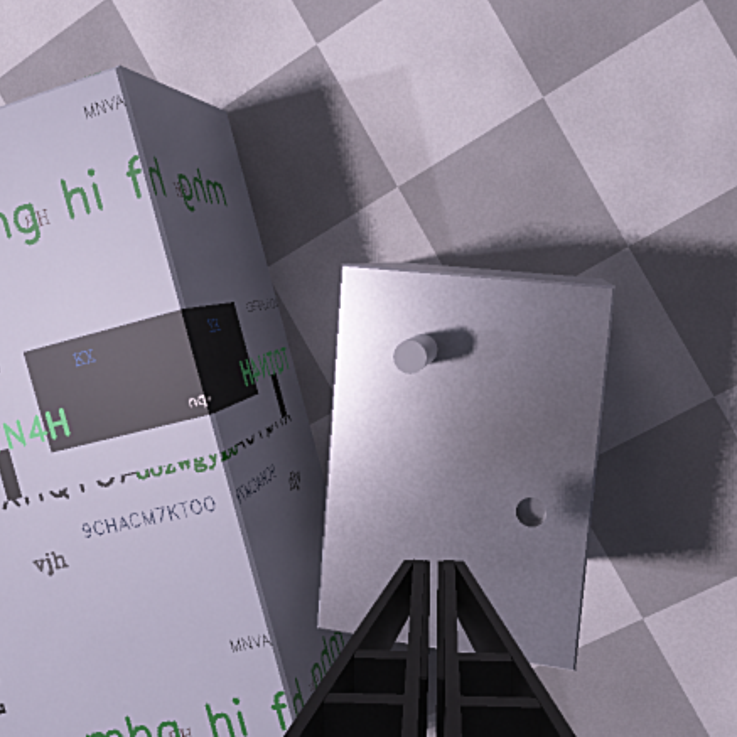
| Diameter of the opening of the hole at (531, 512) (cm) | 0.6 centimetres |
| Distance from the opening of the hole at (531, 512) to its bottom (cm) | 0.4 centimetres |
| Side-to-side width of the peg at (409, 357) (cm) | 0.6 centimetres |
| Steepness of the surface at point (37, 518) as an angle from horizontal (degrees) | 0° |
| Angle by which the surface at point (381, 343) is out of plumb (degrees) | 90° |
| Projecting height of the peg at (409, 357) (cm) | 1.2 centimetres |
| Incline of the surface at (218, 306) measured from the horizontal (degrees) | 90° |
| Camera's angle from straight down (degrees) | 16° |
